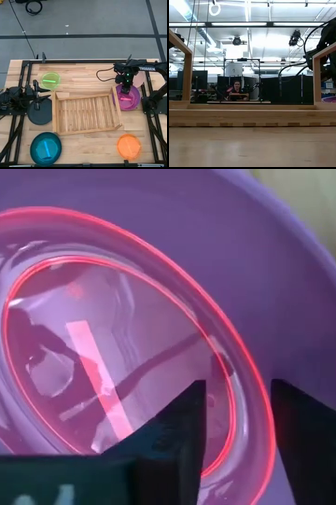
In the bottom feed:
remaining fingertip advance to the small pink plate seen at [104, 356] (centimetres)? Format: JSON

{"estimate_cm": 2.2}

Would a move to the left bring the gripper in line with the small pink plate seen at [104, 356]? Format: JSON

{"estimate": true}

